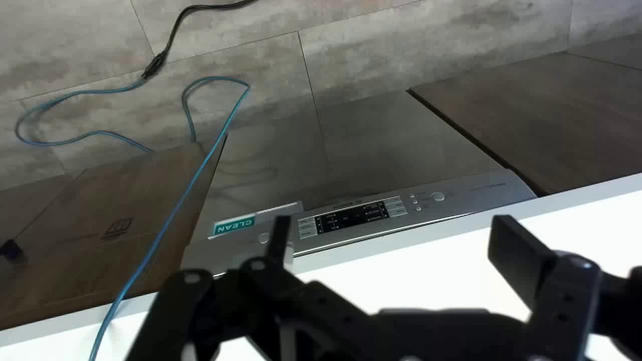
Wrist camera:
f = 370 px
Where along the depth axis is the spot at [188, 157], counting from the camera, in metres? 1.106
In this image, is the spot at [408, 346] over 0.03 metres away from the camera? Yes.
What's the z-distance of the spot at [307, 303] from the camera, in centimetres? 9.1
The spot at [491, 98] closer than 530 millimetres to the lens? No.
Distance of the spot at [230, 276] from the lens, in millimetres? 118
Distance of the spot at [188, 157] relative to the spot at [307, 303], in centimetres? 109.7
